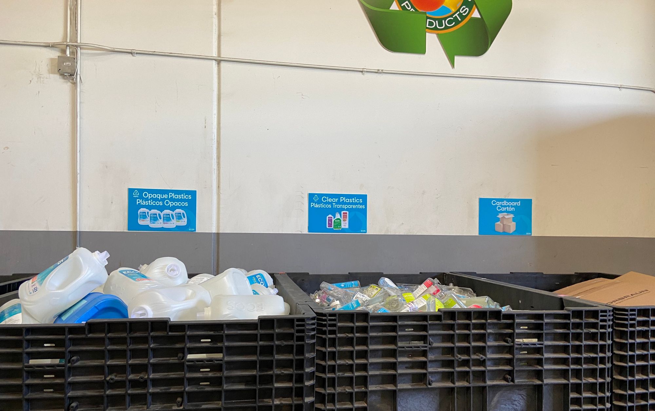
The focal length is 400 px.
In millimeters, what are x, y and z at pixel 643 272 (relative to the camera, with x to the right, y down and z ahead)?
(2351, 499, 3006)

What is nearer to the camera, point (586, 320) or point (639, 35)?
point (586, 320)

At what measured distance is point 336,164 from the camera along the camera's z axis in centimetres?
272

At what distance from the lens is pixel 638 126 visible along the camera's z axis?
3.08 meters

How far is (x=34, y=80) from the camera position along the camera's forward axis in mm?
2447

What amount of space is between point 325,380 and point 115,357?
1.76 feet

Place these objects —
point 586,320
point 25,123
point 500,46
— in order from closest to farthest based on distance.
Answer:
point 586,320 < point 25,123 < point 500,46

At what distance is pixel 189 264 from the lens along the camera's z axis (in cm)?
255

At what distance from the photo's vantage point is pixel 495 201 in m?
2.89

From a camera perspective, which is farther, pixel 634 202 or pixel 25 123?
pixel 634 202

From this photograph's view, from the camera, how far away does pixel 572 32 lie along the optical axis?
2994mm

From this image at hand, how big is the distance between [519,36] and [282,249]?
227 centimetres

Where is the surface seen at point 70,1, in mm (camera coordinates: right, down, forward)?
(-1562, -1242, 2461)

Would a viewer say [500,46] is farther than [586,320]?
Yes

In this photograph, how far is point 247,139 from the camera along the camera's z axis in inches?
103

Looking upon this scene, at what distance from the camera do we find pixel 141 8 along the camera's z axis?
2541 millimetres

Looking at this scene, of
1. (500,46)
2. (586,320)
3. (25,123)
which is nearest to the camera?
(586,320)

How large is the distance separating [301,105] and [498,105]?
1.41 m

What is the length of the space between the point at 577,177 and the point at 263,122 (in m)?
2.32

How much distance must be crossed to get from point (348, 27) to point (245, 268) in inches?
68.9

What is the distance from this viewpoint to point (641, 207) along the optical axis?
308 cm

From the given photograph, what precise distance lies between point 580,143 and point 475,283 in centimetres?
180

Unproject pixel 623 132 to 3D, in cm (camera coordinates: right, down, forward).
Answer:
(224, -55, 306)
